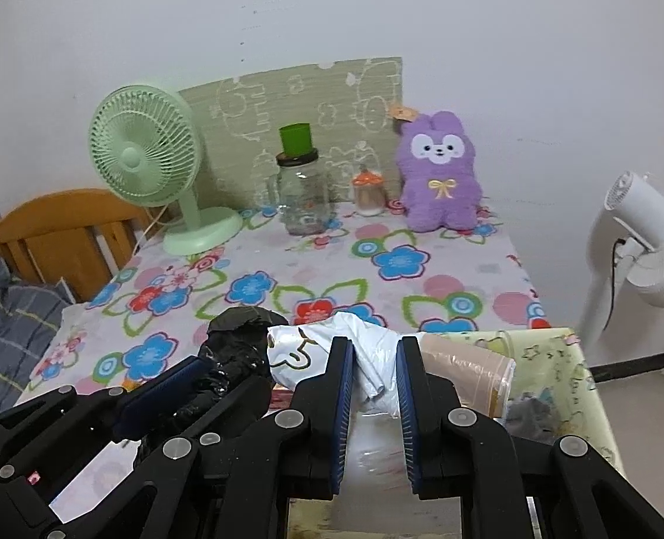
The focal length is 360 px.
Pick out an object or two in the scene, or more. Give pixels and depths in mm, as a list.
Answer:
- beige roll [470, 366]: 118 mm
- yellow fabric bin [570, 360]: 215 mm
- black bag [234, 331]: 163 mm

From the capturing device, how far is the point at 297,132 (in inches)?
21.43

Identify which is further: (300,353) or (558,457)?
(300,353)

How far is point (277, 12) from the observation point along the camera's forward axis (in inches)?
21.32

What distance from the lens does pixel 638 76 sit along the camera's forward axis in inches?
18.21

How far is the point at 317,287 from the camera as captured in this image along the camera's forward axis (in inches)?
19.54

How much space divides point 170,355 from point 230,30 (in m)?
0.58

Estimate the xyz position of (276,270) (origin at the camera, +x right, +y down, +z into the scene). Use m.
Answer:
(-0.085, 0.002, 0.548)

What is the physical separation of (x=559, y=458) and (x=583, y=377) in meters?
0.18

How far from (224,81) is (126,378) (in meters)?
0.56

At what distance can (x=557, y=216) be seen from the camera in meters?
0.68

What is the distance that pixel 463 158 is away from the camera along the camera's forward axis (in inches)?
21.84

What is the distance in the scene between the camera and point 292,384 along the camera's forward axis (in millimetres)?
136

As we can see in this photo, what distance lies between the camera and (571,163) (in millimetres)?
607

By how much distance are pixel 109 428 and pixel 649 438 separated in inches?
54.65

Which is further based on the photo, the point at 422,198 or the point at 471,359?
the point at 422,198

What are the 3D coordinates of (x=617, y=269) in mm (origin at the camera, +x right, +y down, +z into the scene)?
(560, 5, 555)
